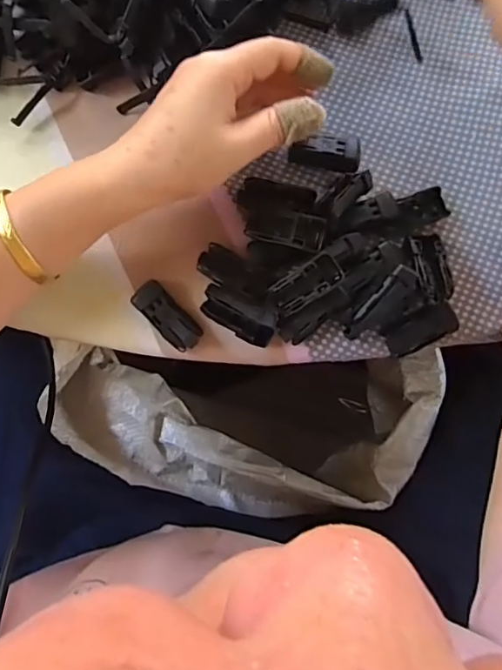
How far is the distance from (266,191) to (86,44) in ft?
0.482

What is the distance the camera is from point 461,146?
0.350 metres

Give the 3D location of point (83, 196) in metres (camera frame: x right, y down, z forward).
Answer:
(-0.086, -0.071, 0.257)

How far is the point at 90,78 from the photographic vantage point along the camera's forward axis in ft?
1.066

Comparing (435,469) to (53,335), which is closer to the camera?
(53,335)

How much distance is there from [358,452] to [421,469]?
70mm

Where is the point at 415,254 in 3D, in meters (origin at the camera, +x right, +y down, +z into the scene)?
(0.098, -0.050, 0.328)

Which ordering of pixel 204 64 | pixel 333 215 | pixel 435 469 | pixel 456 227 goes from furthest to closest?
pixel 435 469, pixel 456 227, pixel 333 215, pixel 204 64

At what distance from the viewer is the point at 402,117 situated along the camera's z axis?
1.164 ft

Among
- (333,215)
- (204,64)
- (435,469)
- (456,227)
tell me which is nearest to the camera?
(204,64)

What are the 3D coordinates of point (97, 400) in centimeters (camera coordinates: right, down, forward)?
(-16.2, 6.6, 55.3)

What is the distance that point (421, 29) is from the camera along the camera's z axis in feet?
1.118

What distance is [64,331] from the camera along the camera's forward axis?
320mm

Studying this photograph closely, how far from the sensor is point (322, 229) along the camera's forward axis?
1.027 feet

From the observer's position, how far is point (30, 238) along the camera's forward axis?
0.868 feet

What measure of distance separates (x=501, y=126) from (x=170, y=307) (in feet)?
0.781

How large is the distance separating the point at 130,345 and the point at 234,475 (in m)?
0.256

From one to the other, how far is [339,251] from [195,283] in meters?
0.090

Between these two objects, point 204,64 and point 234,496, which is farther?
point 234,496

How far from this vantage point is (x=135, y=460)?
0.564 meters

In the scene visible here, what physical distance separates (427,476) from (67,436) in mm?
343

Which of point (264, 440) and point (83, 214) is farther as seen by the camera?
point (264, 440)

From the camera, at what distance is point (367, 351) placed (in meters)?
0.338
